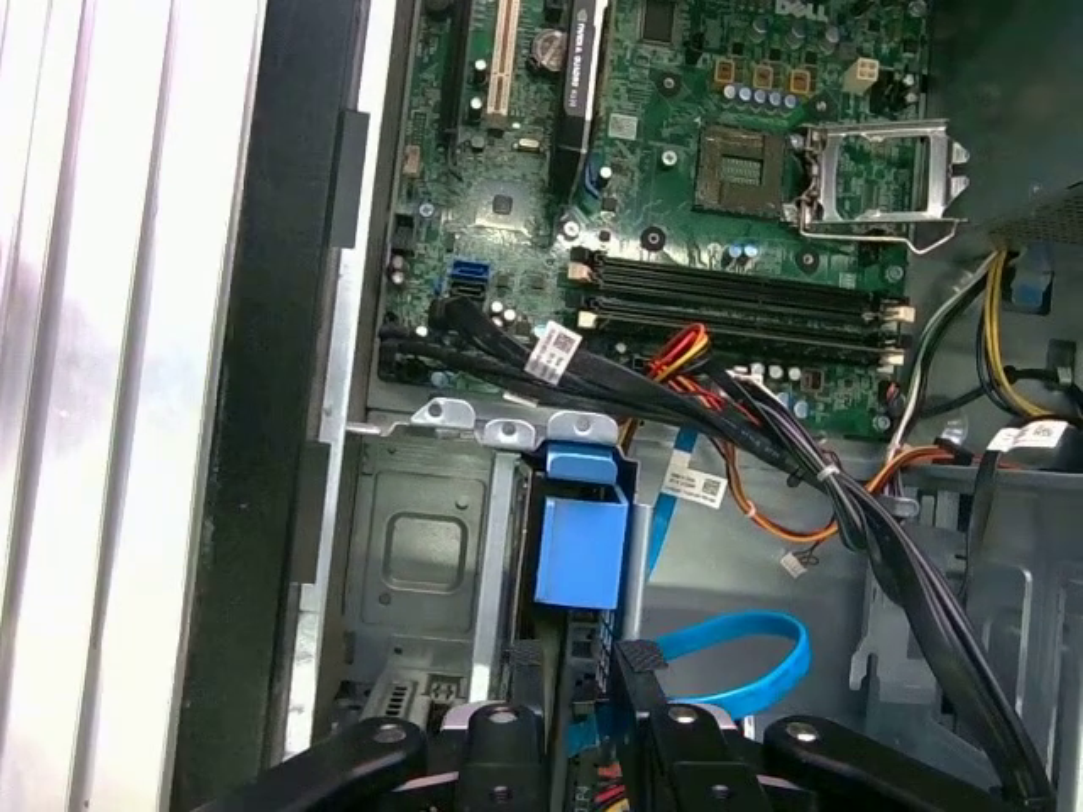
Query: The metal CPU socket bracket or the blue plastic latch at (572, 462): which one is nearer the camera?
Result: The blue plastic latch
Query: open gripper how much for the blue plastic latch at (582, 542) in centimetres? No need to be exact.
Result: 2 centimetres
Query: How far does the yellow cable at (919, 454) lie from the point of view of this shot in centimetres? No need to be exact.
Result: 29 centimetres
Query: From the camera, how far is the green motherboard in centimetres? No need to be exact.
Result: 31 centimetres
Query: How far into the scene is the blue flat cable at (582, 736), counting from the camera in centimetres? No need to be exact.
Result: 16 centimetres
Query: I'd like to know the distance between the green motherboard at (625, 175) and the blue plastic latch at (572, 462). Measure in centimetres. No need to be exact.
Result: 20 centimetres
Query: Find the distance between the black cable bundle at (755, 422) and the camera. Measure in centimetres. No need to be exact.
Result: 26 centimetres
